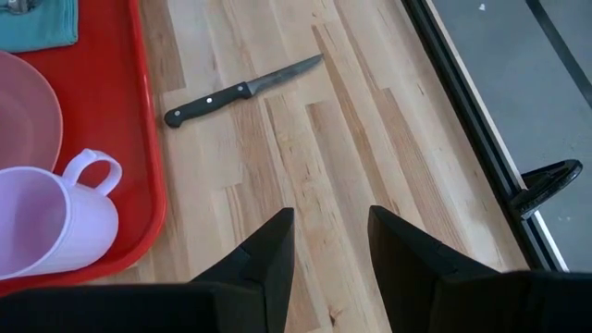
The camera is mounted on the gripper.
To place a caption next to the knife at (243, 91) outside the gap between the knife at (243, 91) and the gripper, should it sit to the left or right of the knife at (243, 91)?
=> left
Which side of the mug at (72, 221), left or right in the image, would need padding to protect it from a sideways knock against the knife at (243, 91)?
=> right
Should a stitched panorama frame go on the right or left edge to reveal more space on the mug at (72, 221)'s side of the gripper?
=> left
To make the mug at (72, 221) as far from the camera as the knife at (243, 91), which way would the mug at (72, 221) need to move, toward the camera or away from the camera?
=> away from the camera
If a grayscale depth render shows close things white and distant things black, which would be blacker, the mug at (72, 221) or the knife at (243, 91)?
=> the knife
